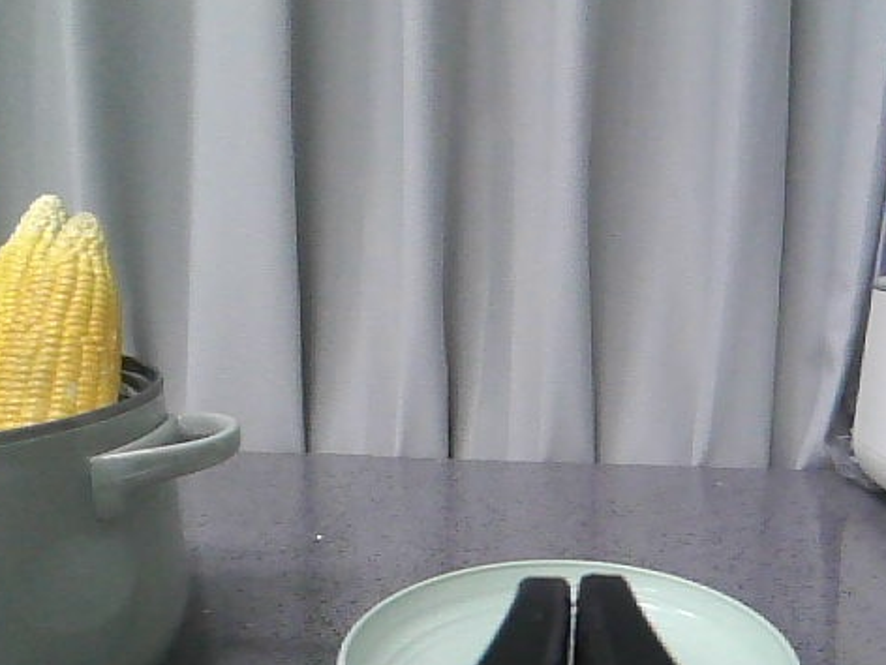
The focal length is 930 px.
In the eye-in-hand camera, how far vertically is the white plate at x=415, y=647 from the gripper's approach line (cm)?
19.0 cm down

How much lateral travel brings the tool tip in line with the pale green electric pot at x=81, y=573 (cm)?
17.7 cm left

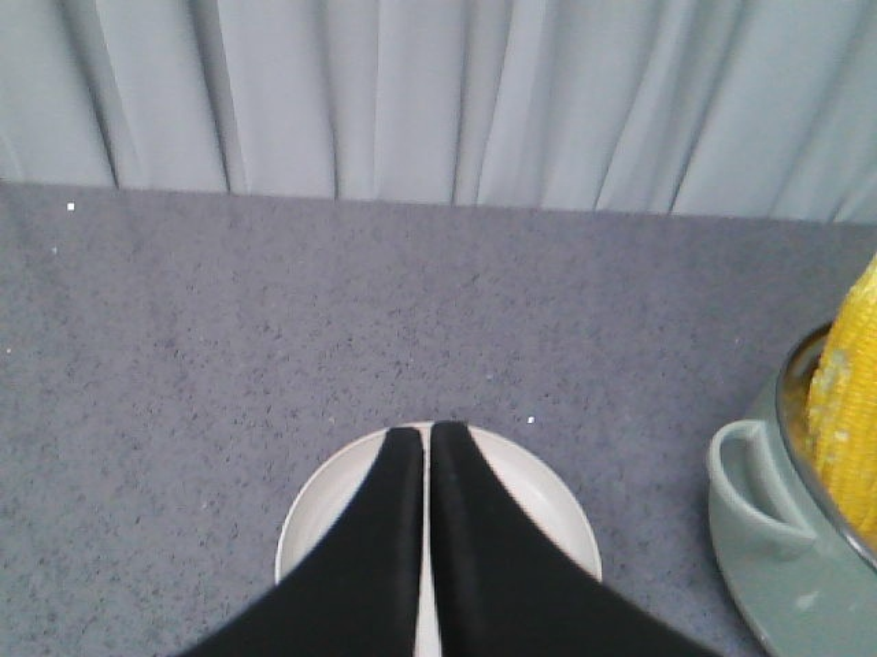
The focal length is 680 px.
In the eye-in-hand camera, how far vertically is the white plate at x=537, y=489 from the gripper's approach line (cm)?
21.6 cm down

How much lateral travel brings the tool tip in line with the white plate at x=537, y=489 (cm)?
8.2 cm right

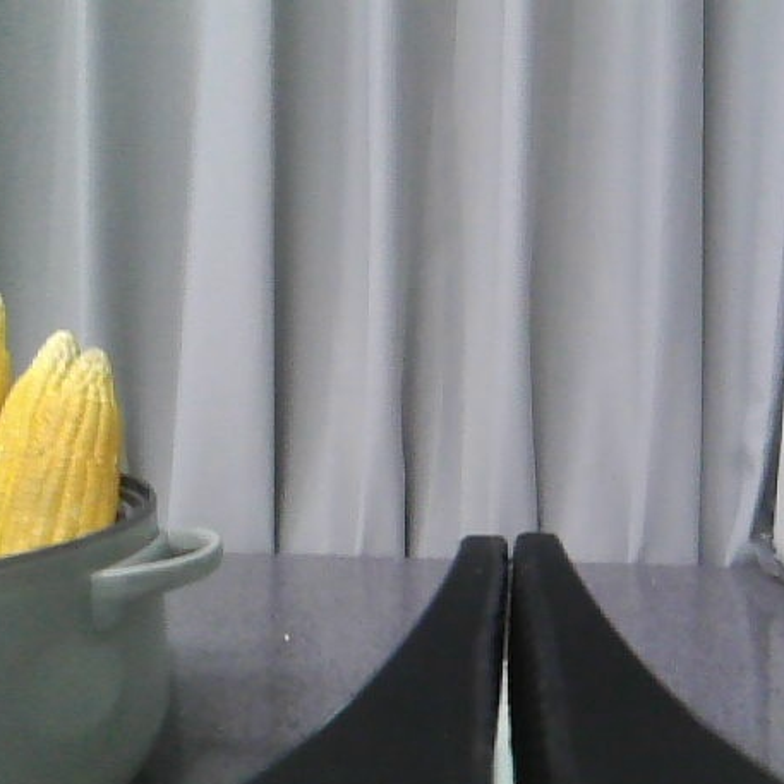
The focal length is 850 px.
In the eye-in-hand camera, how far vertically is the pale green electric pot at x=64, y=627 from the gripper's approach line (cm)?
14.0 cm down

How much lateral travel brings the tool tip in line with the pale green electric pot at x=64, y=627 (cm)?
17.5 cm left

